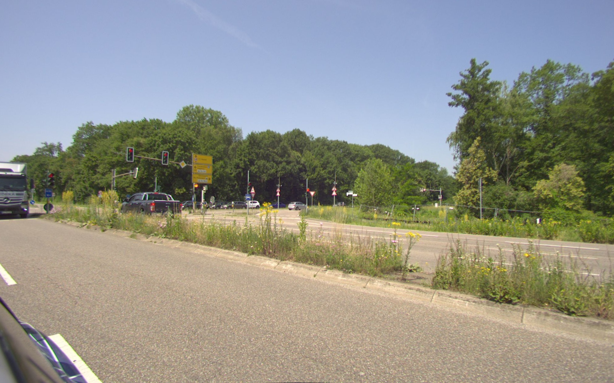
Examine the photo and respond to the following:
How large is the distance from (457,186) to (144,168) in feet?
184

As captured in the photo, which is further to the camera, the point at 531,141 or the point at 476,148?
the point at 531,141

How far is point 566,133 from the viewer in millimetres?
47831

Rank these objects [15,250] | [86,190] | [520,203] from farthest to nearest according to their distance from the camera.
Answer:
[86,190], [520,203], [15,250]

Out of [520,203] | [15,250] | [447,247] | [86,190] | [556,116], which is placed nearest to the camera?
[15,250]

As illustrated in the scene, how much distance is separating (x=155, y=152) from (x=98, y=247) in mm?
58428

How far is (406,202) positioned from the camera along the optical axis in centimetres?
4513

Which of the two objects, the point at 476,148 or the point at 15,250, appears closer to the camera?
the point at 15,250

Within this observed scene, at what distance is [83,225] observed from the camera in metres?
14.9

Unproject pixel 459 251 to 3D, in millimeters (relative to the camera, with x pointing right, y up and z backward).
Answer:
(5131, -1951, -10414)

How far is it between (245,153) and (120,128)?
30997 millimetres

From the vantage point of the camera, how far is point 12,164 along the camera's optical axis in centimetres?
2314

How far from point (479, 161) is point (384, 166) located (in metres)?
12.2

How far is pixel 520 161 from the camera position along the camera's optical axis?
49606mm

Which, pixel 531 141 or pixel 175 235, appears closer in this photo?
pixel 175 235

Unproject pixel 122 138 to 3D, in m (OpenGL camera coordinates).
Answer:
(-39.94, 11.37, -70.98)

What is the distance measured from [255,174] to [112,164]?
96.0 ft

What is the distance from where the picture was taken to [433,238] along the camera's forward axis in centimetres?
1556

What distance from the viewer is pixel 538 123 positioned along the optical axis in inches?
1950

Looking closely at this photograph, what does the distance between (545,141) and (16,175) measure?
56.3 meters

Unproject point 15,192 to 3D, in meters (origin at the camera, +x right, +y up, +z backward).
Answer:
(-19.53, -0.13, -21.76)

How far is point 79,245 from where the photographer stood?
9558mm

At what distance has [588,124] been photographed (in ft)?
135
